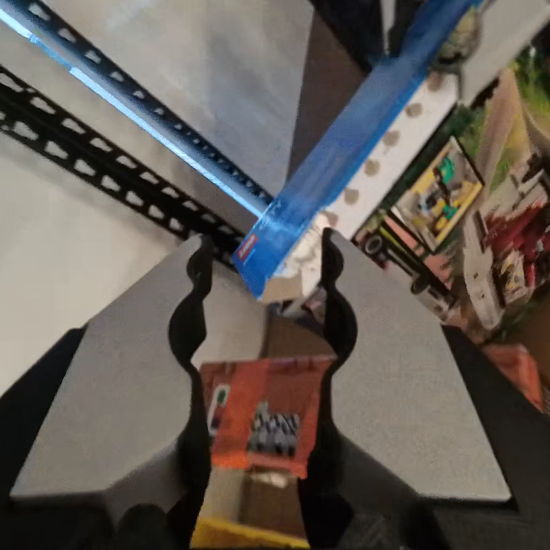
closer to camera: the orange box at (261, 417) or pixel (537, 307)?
orange box at (261, 417)

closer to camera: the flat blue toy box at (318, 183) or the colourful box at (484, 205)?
flat blue toy box

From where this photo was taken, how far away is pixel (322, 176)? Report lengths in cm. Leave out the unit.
26.4

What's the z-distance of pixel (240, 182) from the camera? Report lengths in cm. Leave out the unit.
64.3

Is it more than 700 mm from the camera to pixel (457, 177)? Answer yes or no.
No

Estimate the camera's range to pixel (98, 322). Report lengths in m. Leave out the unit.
0.095

